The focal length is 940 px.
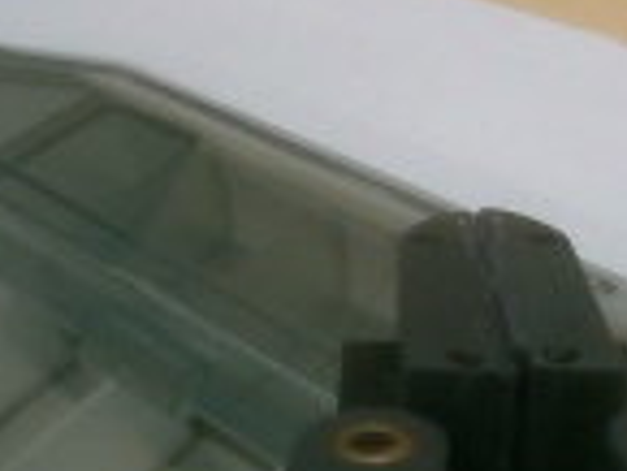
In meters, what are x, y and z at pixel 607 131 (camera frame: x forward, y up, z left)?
(0.349, 0.039, -0.112)

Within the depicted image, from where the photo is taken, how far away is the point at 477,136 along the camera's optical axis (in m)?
0.351

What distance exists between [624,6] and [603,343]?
42.2 cm

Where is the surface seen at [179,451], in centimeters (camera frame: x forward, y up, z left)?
(25.3, -5.7, 3.5)

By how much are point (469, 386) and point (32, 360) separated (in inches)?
8.39

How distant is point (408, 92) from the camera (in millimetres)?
377

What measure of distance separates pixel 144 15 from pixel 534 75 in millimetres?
180

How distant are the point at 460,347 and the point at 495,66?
32.0 cm

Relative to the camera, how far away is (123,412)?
0.262 metres

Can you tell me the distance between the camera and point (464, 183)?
0.332 metres

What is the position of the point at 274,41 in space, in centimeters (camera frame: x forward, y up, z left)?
(41.2, 8.5, 1.6)

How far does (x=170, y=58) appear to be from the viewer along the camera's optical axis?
16.03 inches

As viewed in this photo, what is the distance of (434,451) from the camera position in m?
0.069

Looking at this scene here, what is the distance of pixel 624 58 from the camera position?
0.384m

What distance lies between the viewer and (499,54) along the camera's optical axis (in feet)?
1.287

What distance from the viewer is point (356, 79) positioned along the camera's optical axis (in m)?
0.385
